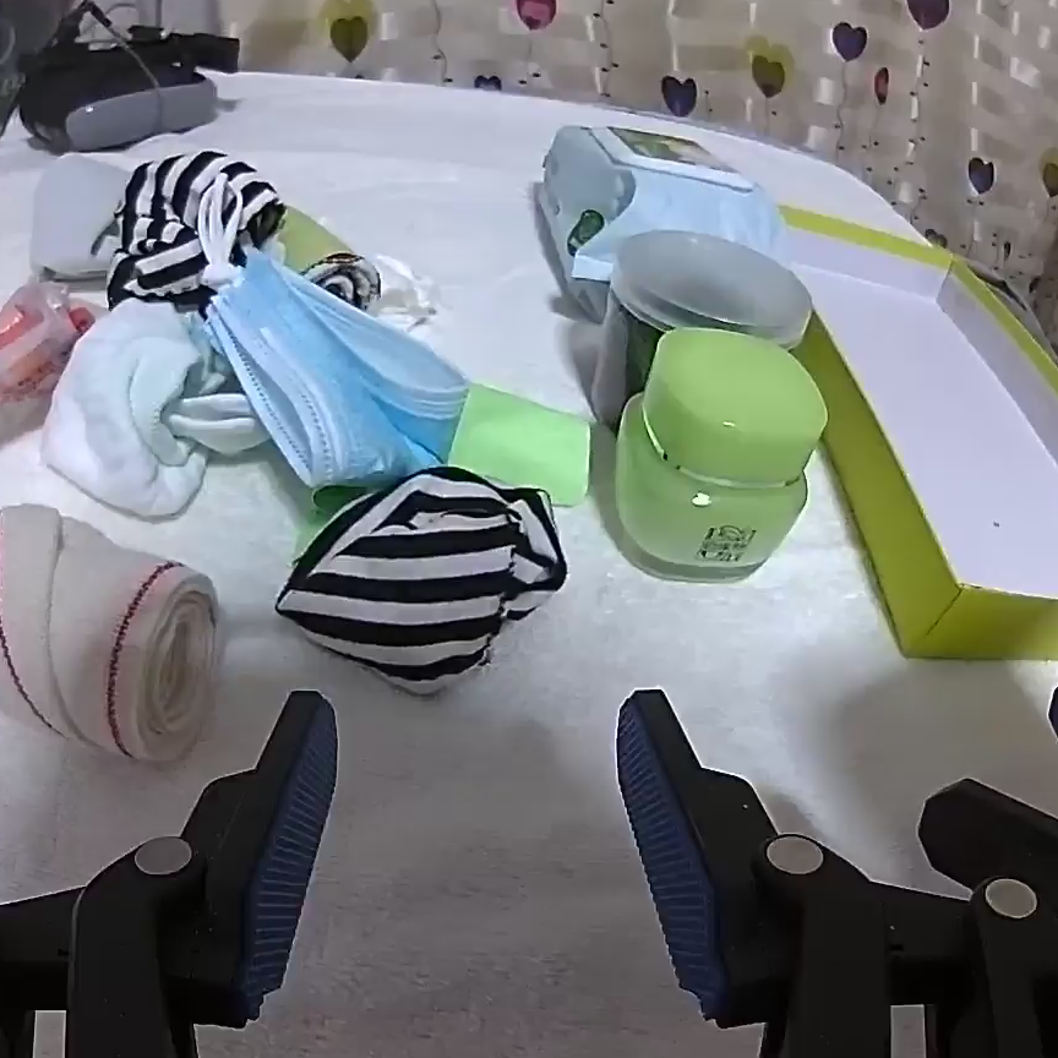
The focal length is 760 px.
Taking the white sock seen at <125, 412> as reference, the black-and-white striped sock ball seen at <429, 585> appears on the right side in the photo.
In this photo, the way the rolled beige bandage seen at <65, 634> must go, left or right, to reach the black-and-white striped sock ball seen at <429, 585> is right.
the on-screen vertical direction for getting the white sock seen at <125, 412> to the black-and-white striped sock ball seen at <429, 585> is down
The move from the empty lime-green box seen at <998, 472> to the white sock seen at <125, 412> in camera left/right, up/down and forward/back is 33 centimeters to the left, 1 centimeter up and 8 centimeters back.
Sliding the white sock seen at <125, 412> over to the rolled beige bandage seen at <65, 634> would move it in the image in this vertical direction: down.
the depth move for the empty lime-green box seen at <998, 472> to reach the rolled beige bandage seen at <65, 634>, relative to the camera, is closer
